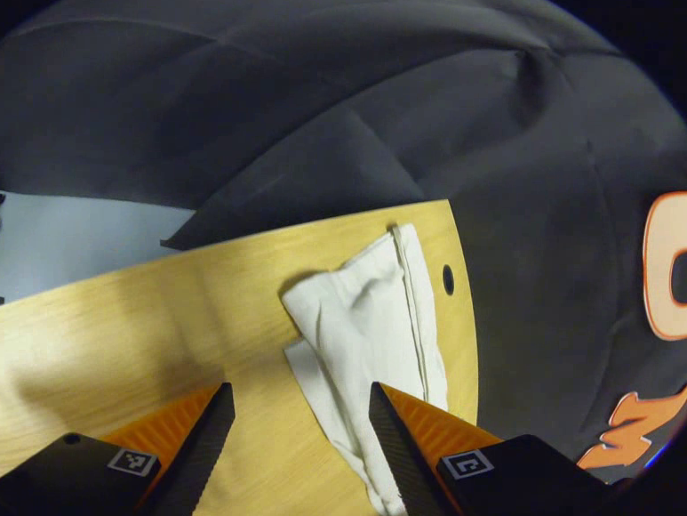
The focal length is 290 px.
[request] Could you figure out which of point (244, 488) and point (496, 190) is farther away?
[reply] point (496, 190)
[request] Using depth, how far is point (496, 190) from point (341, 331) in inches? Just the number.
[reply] 18.1
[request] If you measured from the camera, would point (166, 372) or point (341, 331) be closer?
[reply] point (166, 372)
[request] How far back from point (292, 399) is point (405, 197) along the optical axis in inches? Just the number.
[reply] 16.2
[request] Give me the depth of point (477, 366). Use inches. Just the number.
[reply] 22.4
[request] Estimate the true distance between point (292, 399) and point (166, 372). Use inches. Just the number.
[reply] 3.6
